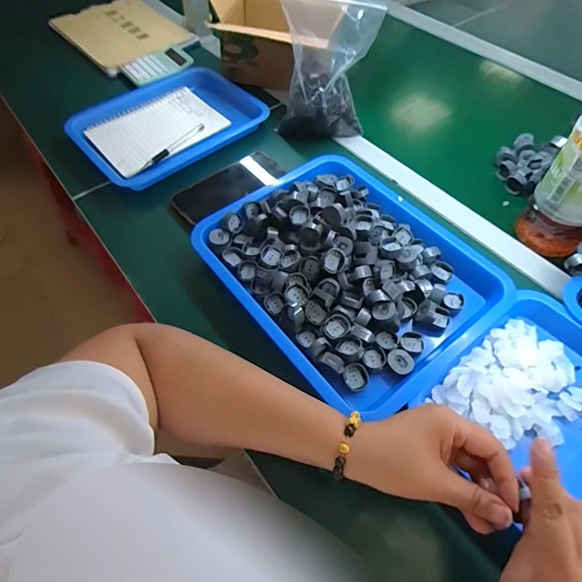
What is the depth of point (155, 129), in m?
0.650
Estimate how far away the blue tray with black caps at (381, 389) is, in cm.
49.0
